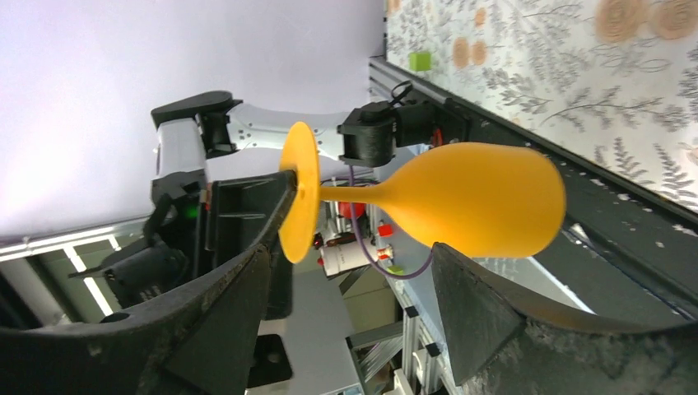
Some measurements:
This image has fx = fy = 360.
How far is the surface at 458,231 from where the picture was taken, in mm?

214 mm

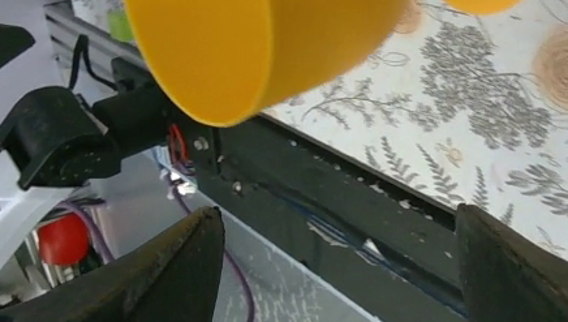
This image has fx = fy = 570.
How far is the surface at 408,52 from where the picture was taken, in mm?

326 mm

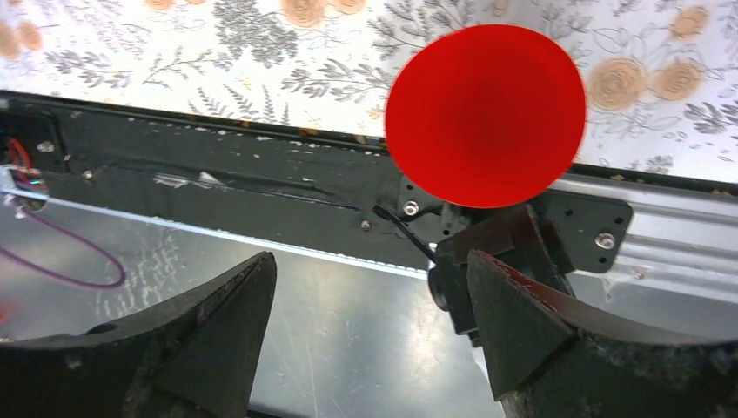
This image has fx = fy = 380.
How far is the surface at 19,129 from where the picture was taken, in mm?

444 mm

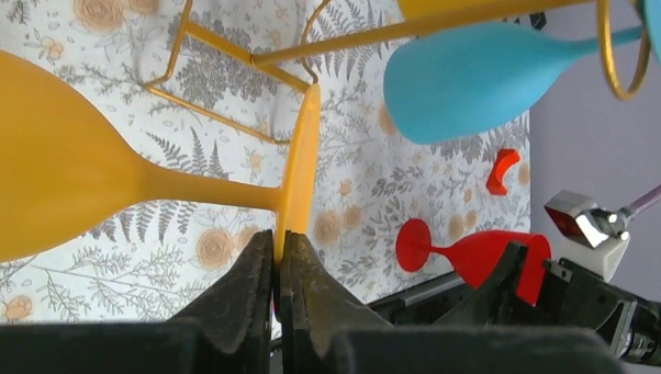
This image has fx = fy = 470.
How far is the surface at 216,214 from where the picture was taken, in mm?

456 mm

